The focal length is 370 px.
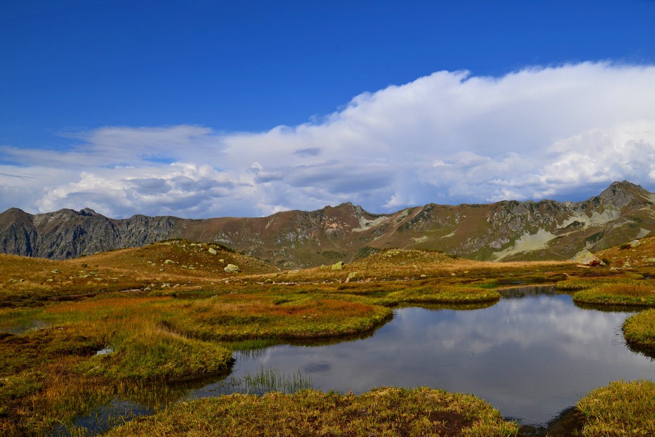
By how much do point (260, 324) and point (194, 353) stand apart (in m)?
11.7

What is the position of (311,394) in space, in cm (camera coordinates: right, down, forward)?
(-79, 860, 1792)

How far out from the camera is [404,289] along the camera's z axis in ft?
194

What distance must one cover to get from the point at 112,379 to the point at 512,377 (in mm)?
23251

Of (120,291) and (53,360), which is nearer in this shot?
(53,360)

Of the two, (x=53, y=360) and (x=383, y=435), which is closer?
(x=383, y=435)

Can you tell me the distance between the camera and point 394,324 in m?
37.1

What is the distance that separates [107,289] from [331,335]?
54.7 metres

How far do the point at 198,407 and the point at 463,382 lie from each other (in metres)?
13.9

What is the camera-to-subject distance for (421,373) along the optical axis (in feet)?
72.2

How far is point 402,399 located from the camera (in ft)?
55.1

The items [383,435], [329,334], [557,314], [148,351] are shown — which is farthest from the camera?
[557,314]

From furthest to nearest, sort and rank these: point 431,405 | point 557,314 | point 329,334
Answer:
point 557,314, point 329,334, point 431,405

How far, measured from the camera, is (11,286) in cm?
6353

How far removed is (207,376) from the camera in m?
22.9

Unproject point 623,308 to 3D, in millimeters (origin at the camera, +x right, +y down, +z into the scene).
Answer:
(33024, 10032, 40844)

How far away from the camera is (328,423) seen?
14.9m

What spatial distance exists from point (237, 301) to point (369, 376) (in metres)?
30.2

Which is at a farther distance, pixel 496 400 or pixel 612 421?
pixel 496 400

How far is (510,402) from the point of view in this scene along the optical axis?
57.7 feet

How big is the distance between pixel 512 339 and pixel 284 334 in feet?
63.3

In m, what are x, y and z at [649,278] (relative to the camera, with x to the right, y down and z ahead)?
(50.95, 9.53, 57.78)

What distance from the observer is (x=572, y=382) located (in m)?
20.0
